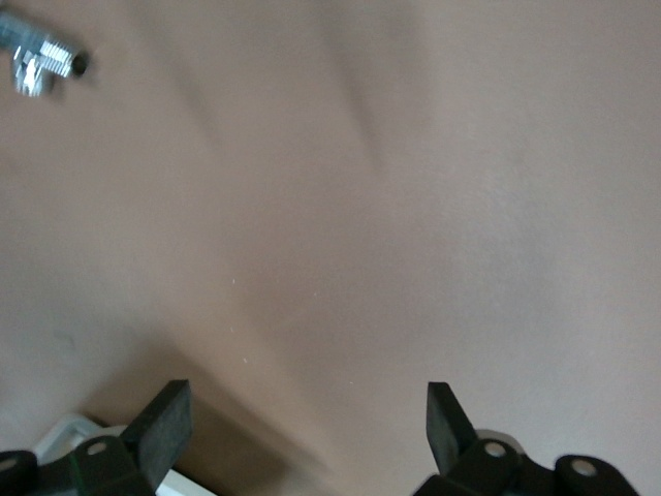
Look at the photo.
Which is more close to camera, the point at [273, 131] or the point at [558, 60]? Answer in a sentence. Of the point at [273, 131] and the point at [558, 60], nearest the camera position is the point at [558, 60].
Depth reading at the point at [268, 468], in cm? A rough figure will do. Answer in a sentence. The point at [268, 468] sits 44 centimetres from the camera.
Looking at this photo, would you say the point at [30, 257] is nearer to the camera than the small metal fitting at [36, 58]? True or false? false
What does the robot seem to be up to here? Possibly reaching for a metal part
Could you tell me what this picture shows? Two black gripper fingers reach in from the bottom edge over a plain, pale surface, with a shiny metal piece at the top left and a white object partly hidden at the bottom left.
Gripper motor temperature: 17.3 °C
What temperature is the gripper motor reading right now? The gripper motor temperature reads 17.3 °C.
